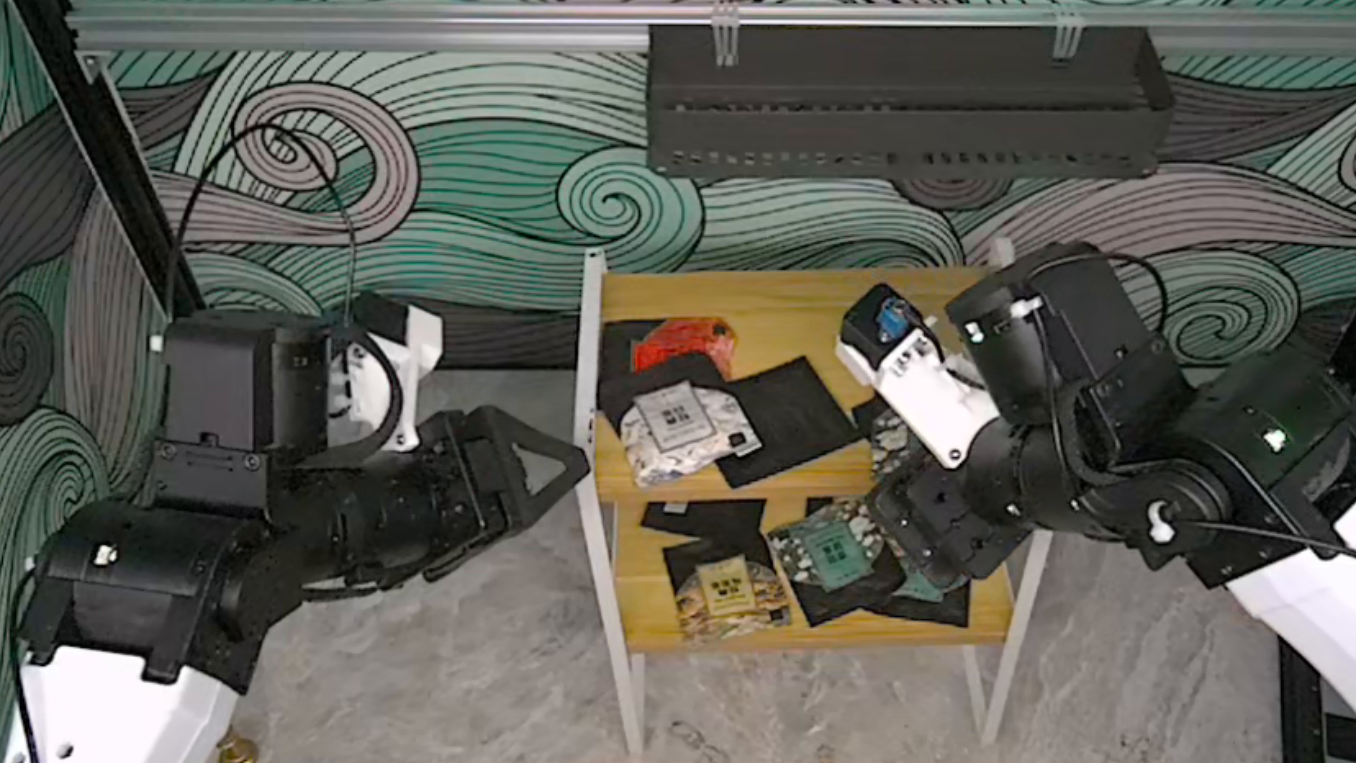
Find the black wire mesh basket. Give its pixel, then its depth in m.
(742, 100), 0.971 m
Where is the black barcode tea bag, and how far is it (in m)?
(719, 537), 0.901 m
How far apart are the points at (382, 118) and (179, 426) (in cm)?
64.7
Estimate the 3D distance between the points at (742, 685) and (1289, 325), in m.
0.71
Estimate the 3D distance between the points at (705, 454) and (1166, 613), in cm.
53.9
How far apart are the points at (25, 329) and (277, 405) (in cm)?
58.7
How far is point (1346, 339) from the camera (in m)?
1.24
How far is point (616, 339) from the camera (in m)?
0.79
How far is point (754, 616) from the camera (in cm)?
84.8
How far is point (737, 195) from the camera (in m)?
1.12
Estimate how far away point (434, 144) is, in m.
1.08
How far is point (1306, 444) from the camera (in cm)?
43.9
